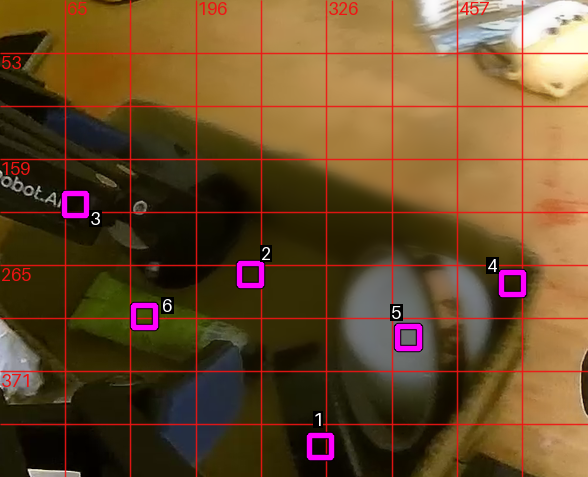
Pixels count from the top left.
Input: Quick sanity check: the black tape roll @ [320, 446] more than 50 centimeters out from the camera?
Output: Nope.
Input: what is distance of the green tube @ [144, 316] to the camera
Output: 32.8 centimeters.
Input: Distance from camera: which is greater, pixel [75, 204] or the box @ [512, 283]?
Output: The box @ [512, 283].
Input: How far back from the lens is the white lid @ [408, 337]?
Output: 23.5 centimeters.
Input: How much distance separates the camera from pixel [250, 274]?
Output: 34.9 centimeters.
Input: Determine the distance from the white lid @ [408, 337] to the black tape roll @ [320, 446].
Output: 5.2 centimeters.
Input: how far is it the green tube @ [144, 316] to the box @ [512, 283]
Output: 18.3 centimeters.
